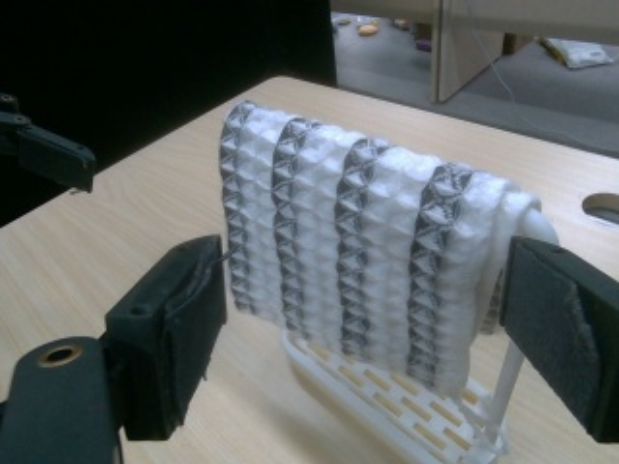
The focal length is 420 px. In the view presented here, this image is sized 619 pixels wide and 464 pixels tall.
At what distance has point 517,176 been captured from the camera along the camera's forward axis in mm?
434

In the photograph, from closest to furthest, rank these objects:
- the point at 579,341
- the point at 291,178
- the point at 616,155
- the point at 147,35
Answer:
the point at 579,341 < the point at 291,178 < the point at 147,35 < the point at 616,155

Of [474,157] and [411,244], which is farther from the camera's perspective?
[474,157]

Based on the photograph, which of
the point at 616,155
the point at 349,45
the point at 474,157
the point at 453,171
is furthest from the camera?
the point at 349,45

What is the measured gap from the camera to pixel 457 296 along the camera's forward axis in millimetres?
151

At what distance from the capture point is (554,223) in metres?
0.378

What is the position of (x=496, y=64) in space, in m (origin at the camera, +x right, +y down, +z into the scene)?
(0.889, -0.796, 1.960)

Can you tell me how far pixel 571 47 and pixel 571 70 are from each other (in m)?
0.170

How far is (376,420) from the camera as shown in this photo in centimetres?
25.4

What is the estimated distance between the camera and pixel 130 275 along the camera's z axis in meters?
0.419

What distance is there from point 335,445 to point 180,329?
0.236 m

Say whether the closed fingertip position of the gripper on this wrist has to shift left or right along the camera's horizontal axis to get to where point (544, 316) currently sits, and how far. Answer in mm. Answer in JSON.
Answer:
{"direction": "right", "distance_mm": 35}

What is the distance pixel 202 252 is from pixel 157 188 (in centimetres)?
47.1

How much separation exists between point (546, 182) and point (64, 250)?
51.6 cm

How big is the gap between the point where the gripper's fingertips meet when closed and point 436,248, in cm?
4.5

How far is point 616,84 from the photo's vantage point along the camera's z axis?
1668mm

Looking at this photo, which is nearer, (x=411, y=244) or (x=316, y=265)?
(x=411, y=244)

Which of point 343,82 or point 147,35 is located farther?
point 343,82

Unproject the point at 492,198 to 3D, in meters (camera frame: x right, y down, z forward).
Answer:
(0.058, -0.011, 0.130)

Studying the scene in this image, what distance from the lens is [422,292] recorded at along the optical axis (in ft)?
0.544

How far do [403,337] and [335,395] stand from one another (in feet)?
0.360

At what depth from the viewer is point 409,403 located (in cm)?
27.1

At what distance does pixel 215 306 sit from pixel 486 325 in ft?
0.377

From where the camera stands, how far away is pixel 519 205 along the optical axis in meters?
0.129

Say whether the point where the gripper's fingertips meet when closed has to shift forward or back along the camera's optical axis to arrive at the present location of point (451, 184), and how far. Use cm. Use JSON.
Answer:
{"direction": "forward", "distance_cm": 2.6}

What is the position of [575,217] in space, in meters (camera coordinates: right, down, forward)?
(0.246, -0.013, 0.378)

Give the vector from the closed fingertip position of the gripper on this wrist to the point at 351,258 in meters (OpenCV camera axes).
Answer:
(0.005, 0.005, 0.070)
